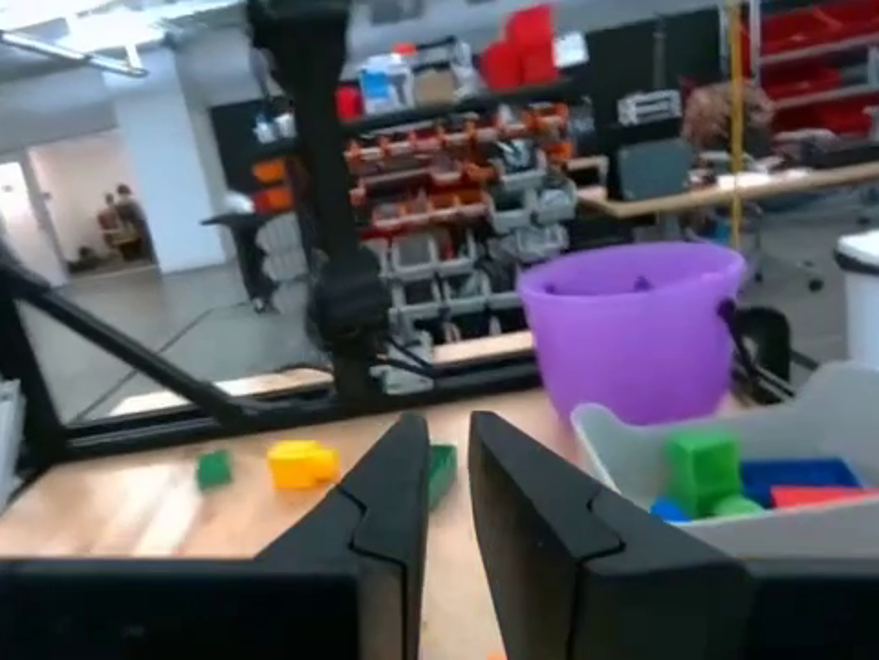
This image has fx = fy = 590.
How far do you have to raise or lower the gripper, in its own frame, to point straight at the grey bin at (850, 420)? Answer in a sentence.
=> For the arm to point straight at the grey bin at (850, 420), its up/down shift in the gripper's frame is 5.1 inches down.
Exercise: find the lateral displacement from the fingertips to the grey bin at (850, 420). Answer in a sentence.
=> The sideways correction needed to align the end effector with the grey bin at (850, 420) is 11.2 inches to the right.
